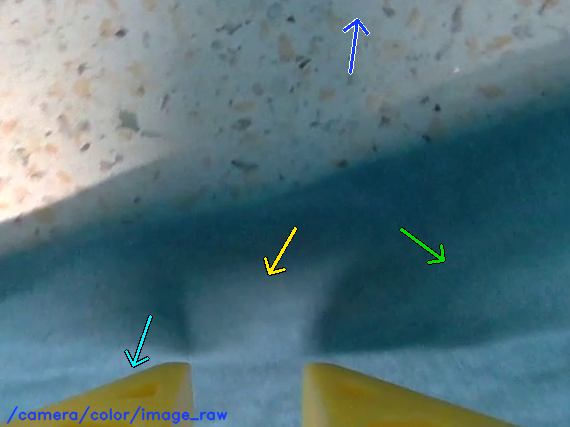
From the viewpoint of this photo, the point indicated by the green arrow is 4 in away.
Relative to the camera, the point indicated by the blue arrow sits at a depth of 3 in.
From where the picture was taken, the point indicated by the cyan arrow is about 4 in away.
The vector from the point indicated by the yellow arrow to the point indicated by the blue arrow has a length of 2 in.
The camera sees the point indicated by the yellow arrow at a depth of 4 in.
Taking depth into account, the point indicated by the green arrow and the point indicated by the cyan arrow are 3 in apart.
